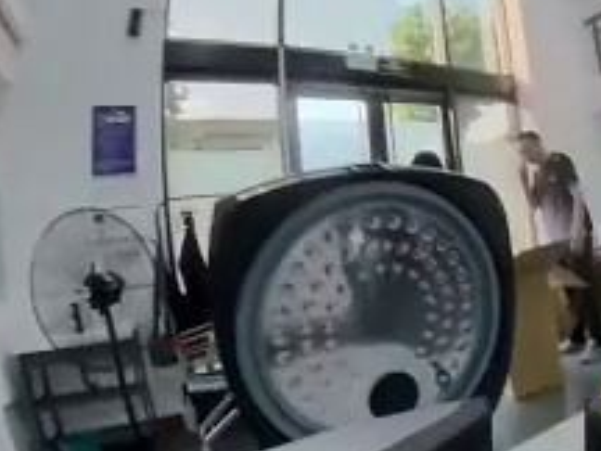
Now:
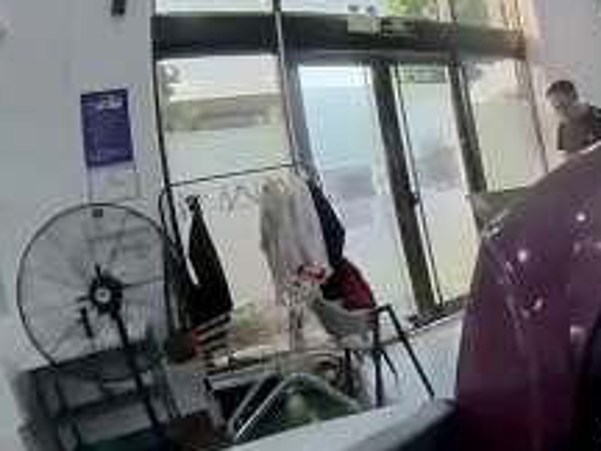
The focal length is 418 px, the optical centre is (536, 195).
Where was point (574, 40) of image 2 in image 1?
[564, 87]
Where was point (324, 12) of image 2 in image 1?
[325, 49]
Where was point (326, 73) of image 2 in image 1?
[324, 106]
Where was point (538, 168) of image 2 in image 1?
[522, 208]
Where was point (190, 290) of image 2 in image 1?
[177, 298]
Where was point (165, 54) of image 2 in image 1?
[174, 76]
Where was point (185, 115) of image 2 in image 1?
[189, 134]
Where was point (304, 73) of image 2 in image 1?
[302, 104]
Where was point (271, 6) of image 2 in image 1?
[275, 40]
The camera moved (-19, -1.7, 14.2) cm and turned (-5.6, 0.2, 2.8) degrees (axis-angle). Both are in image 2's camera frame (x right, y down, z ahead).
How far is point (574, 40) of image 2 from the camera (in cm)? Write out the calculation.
In image 1: (564, 87)
Lens distortion: small
With the camera's turn undone = (564, 87) rotated by (5.6, -0.2, -2.8) degrees = (557, 41)
Shift in x = 557 - 574 = -17 px
Pixels from centre = 557 - 536 = 21 px
Depth = (focal length * move right - pixels from centre * move ahead) / shift = (418 * (-19) - 21 * 14.2) / (-17) = (-7942 - 298.2) / (-17) = -8240.2 / (-17) = 484.7 cm
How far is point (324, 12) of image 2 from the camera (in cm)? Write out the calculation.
In image 1: (325, 49)
Lens distortion: too large to triangulate
Estimated depth: about 309.4 cm
